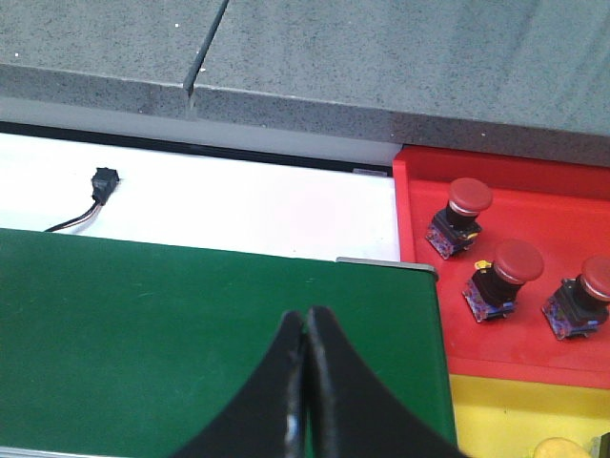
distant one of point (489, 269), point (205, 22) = point (205, 22)
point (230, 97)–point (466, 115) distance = 23.0 cm
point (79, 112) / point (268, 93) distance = 22.0 cm
